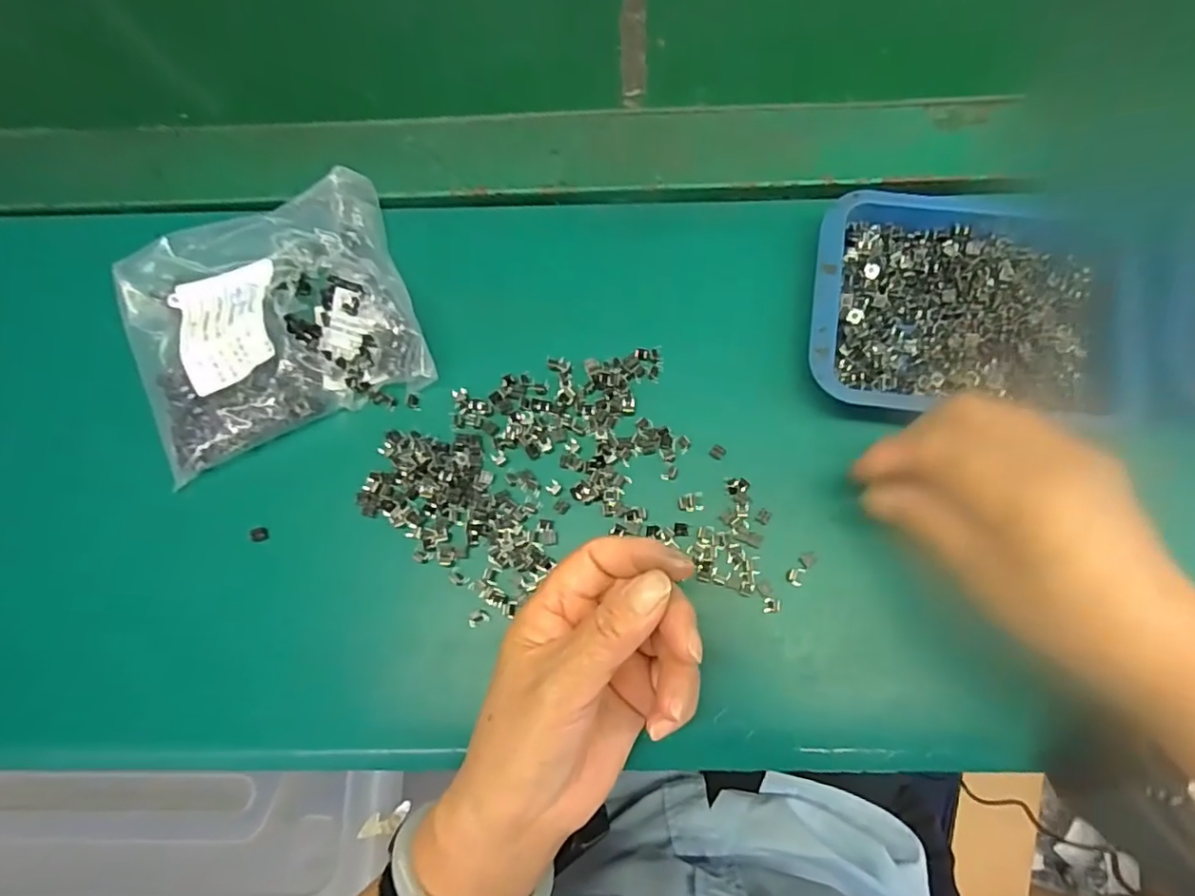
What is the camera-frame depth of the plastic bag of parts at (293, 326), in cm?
30.7
